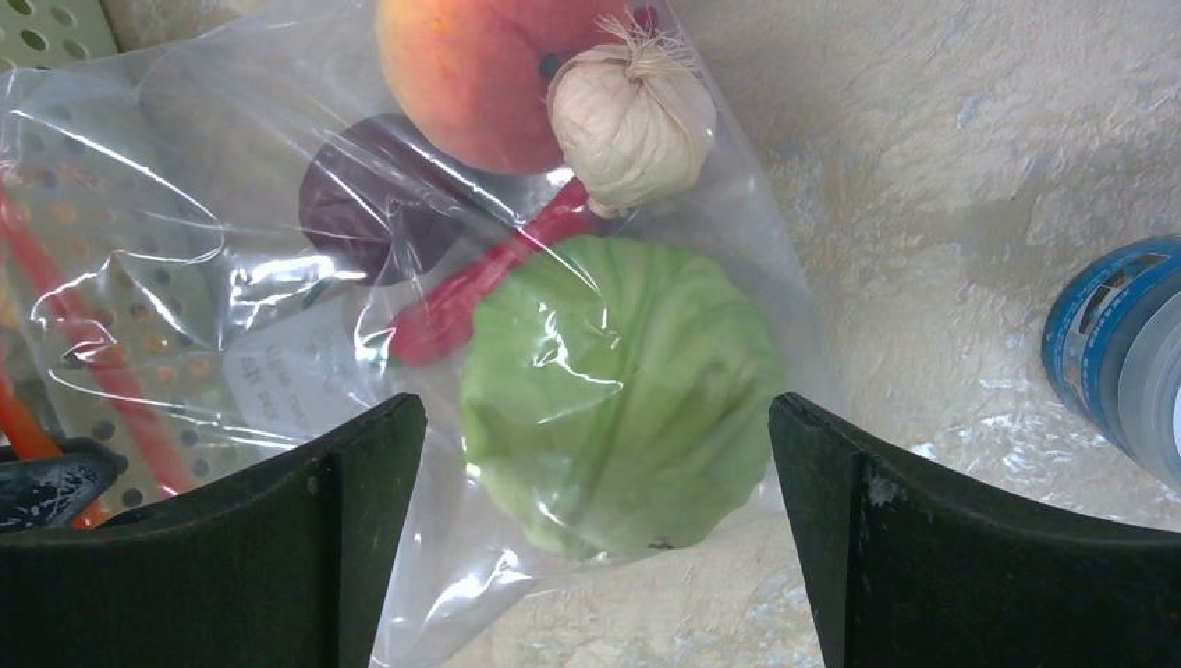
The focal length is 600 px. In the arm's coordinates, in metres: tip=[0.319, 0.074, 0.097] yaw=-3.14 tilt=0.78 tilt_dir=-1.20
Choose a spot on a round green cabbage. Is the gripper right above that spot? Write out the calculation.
Round green cabbage: at (626, 376)
Where the gripper would land: (607, 397)
Error right in the picture ≈ 0.004 m
Error up in the picture ≈ 0.006 m
Picture right, in the arm's axes = (cos(yaw), sin(yaw)) = (cos(-3.14), sin(-3.14)) = (-1.000, -0.002)
Picture up, in the arm's axes = (-sin(yaw), cos(yaw)) = (0.002, -1.000)
Move = error right × picture right + error up × picture up = 0.004 × (-1.000, -0.002) + 0.006 × (0.002, -1.000) = (-0.004, -0.006) m
New position = tip + move = (0.319, 0.074) + (-0.004, -0.006) = (0.315, 0.068) m
Distance to move = √((-0.004)² + (-0.006)²) = 0.007 m
Lined up (within 0.02 m)? 0.007 < 0.02, so yes
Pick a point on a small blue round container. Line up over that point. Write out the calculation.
Small blue round container: at (1113, 326)
Where the gripper would land: (607, 397)
Error right in the picture ≈ 0.122 m
Error up in the picture ≈ 0.019 m
Picture right, in the arm's axes = (cos(yaw), sin(yaw)) = (cos(-3.14), sin(-3.14)) = (-1.000, -0.002)
Picture up, in the arm's axes = (-sin(yaw), cos(yaw)) = (0.002, -1.000)
Move = error right × picture right + error up × picture up = 0.122 × (-1.000, -0.002) + 0.019 × (0.002, -1.000) = (-0.122, -0.019) m
New position = tip + move = (0.319, 0.074) + (-0.122, -0.019) = (0.197, 0.055) m
Distance to move = √((-0.122)² + (-0.019)²) = 0.123 m
Already lined up (within 0.02 m)? 0.123 ≥ 0.02, so no
